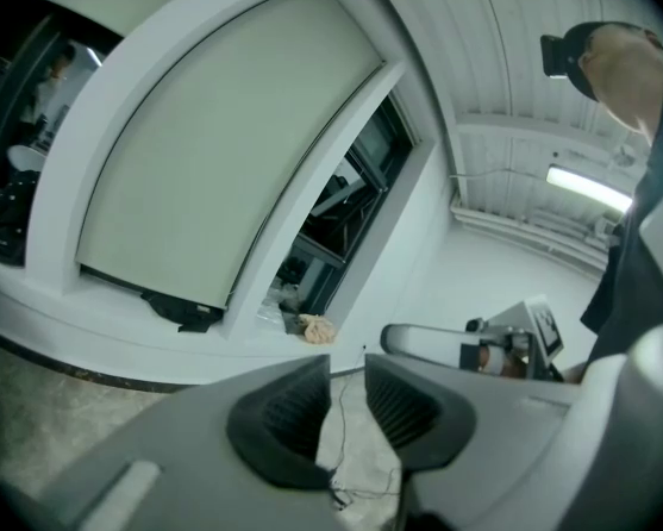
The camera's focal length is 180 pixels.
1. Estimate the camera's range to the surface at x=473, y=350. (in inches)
4.6 inches, roughly.
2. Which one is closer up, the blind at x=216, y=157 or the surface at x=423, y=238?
I'd say the blind at x=216, y=157.
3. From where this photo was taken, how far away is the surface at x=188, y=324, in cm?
I'd say 67.4 centimetres.
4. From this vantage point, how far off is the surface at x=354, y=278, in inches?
56.3 inches from the camera.
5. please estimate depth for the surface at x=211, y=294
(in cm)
The depth is 78.7 centimetres.
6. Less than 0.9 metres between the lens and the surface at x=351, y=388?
no
